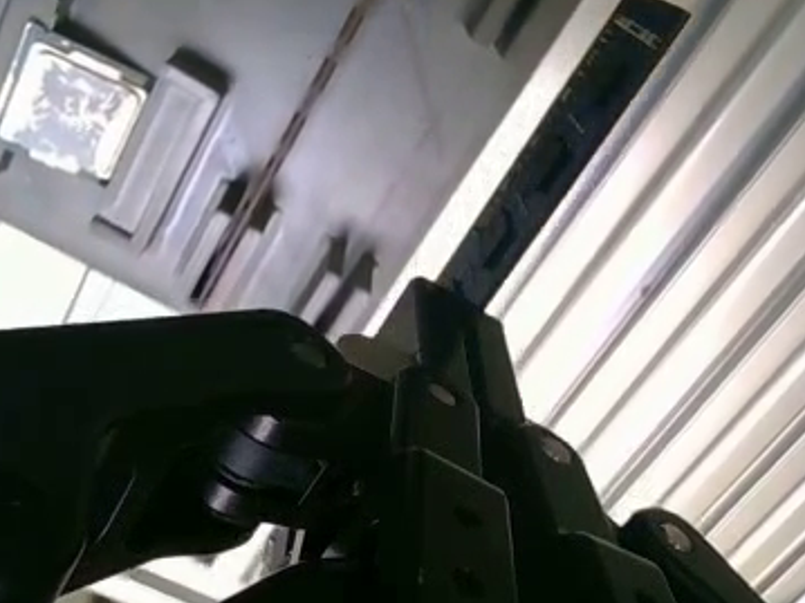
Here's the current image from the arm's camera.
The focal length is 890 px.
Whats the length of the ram 57 mm
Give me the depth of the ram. 146 mm
